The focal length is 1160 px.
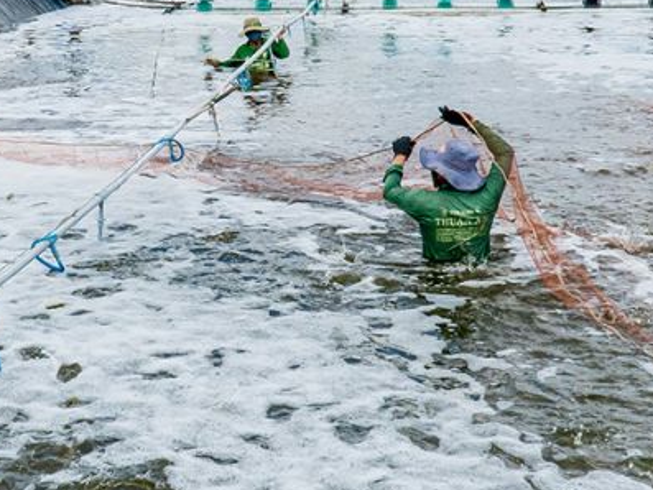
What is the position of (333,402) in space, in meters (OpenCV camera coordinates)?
(0.03, 0.88, 6.57)

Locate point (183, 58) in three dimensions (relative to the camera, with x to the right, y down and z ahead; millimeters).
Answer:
(-2255, -2939, 18118)

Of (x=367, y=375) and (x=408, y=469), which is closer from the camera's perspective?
(x=408, y=469)

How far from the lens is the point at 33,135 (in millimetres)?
12823

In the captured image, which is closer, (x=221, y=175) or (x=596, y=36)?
(x=221, y=175)

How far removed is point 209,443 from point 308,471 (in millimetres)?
583

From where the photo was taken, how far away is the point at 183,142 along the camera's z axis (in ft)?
41.9

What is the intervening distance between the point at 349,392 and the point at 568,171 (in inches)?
211

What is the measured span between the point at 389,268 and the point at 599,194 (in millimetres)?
2810

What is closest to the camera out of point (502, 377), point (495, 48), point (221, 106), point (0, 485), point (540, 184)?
point (0, 485)

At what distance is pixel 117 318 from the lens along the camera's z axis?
7.67 metres

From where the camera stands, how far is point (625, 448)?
6.04 m

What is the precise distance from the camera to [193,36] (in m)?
20.3

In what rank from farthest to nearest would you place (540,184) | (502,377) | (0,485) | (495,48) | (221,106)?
(495,48) > (221,106) > (540,184) > (502,377) > (0,485)

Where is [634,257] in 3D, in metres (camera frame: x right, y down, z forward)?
(2.27, 0.09, 8.89)

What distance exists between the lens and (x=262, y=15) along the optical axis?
894 inches

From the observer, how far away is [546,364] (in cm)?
704

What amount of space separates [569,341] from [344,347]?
138cm

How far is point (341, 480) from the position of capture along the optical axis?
5.73 metres

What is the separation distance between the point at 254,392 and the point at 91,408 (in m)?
0.93

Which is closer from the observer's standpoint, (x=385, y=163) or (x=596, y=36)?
(x=385, y=163)

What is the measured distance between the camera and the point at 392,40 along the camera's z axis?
65.2 feet

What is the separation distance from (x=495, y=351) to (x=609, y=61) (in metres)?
11.4
